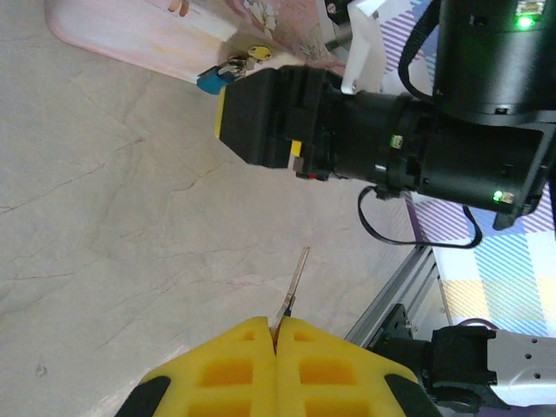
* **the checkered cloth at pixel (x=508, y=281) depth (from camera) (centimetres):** 64
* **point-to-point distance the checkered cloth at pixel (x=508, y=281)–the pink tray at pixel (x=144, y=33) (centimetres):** 72
